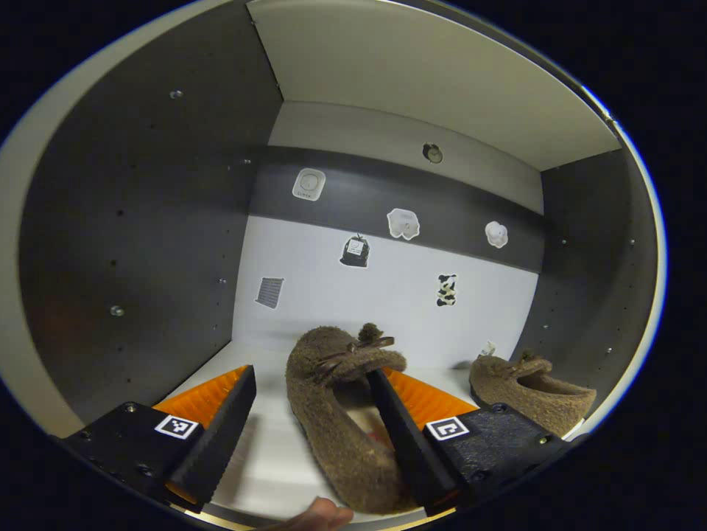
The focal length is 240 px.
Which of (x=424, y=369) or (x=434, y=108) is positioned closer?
(x=434, y=108)

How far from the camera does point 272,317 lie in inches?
11.36

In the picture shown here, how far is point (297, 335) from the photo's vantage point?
11.56 inches

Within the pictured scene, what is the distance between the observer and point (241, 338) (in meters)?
0.289

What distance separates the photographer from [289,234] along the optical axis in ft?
0.910

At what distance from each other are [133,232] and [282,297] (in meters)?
0.212

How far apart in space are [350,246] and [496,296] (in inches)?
9.56

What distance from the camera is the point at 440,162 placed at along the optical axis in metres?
0.286

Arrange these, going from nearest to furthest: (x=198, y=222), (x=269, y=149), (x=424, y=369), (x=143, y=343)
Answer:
(x=143, y=343) → (x=198, y=222) → (x=269, y=149) → (x=424, y=369)

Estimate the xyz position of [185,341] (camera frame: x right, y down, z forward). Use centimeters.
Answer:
(-15.2, 8.0, 16.6)

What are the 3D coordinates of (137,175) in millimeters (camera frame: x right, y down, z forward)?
(-113, -58, 77)

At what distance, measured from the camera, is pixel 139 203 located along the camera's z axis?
87 millimetres

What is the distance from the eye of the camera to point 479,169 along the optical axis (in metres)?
0.293

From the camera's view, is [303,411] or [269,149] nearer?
[303,411]

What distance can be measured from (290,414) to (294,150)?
0.340m

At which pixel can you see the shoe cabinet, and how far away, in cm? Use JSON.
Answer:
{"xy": [139, 243], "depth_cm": 9.5}

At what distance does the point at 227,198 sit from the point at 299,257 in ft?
0.390

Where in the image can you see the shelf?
[279, 450]

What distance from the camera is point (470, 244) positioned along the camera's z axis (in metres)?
0.300
